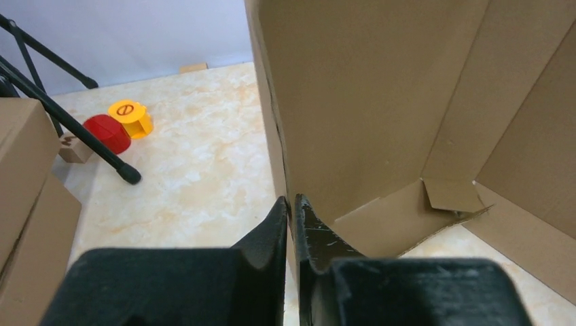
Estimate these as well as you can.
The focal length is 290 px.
Question: If a plan requires the yellow block located at (126,110) to be right of the gripper in the camera view, is that requirement met?
Answer: no

Question: If this photo were flipped left-to-right, on which side would the box located at (34,268) appear, right or left?
Answer: right

